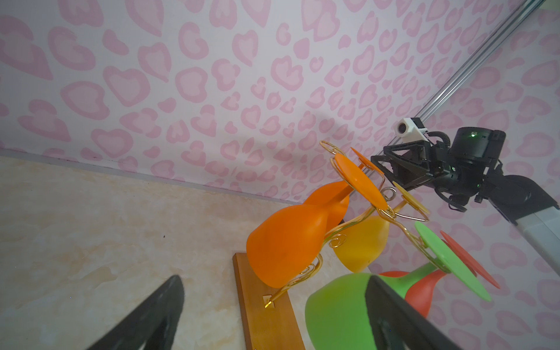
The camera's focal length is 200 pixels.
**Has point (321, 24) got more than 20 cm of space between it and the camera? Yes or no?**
yes

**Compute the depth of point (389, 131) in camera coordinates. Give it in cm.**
approximately 80.0 cm

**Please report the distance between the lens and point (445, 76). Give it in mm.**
approximately 717 mm

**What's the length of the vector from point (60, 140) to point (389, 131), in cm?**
approximately 100.4 cm

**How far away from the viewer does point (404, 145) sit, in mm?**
approximately 374 mm

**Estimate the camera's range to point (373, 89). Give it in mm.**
approximately 635 mm

